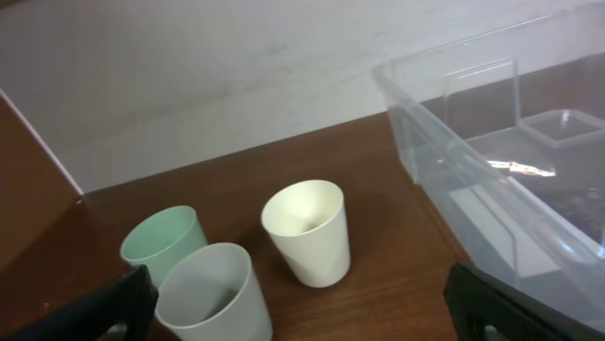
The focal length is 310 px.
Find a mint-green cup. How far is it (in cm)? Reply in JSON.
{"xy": [146, 245], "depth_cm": 32.8}
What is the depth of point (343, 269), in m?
0.297
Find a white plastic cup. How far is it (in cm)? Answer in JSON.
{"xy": [303, 217], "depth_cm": 32.4}
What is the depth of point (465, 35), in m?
0.545
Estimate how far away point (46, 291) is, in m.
0.420
